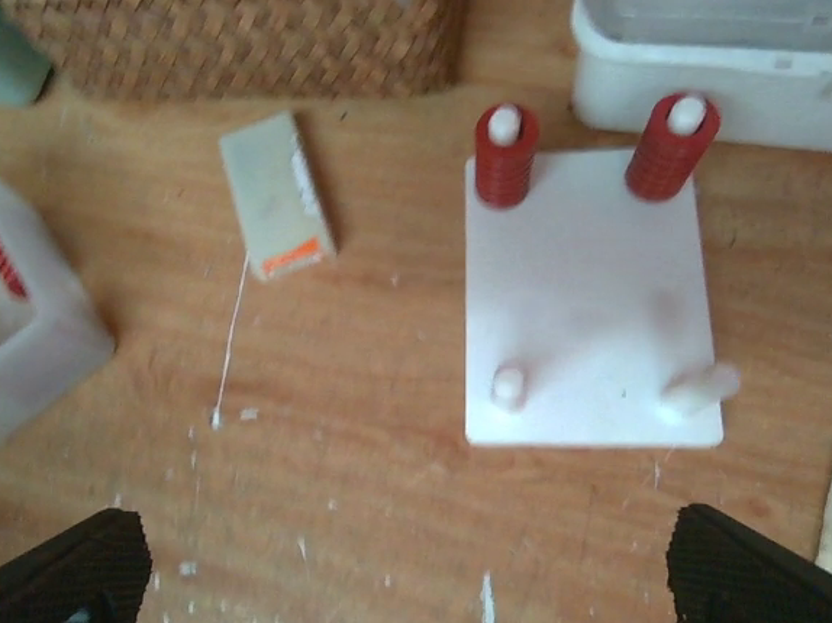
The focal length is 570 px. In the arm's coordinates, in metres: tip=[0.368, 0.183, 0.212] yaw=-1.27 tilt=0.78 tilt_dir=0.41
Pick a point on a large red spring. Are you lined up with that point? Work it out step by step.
Large red spring: pixel (673, 145)
Going straight down, the gripper lands at: (460, 522)
Gap right in the image ~ 0.104 m
Gap up in the image ~ 0.160 m
Image right, in the arm's axes = (cos(yaw), sin(yaw)) = (cos(-1.27), sin(-1.27)) = (0.296, -0.955)
Image up, in the arm's axes = (-sin(yaw), cos(yaw)) = (0.955, 0.296)
Move = gap right * image right + gap up * image up = 0.104 * (0.296, -0.955) + 0.160 * (0.955, 0.296) = (0.184, -0.052) m
Goal = tip + move = (0.368, 0.183) + (0.184, -0.052) = (0.552, 0.131) m
Distance to move = sqrt(0.184**2 + (-0.052)**2) = 0.191 m
Lined up (within 0.02 m)? 0.191 >= 0.02, so no
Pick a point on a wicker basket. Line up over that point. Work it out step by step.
Wicker basket: pixel (122, 45)
Going straight down, the gripper lands at: (460, 522)
Gap right in the image ~ -0.185 m
Gap up in the image ~ 0.267 m
Image right, in the arm's axes = (cos(yaw), sin(yaw)) = (cos(-1.27), sin(-1.27)) = (0.296, -0.955)
Image up, in the arm's axes = (-sin(yaw), cos(yaw)) = (0.955, 0.296)
Move = gap right * image right + gap up * image up = -0.185 * (0.296, -0.955) + 0.267 * (0.955, 0.296) = (0.200, 0.256) m
Goal = tip + move = (0.368, 0.183) + (0.200, 0.256) = (0.568, 0.439) m
Distance to move = sqrt(0.200**2 + 0.256**2) = 0.325 m
Already lined up (within 0.02 m)? 0.325 >= 0.02, so no
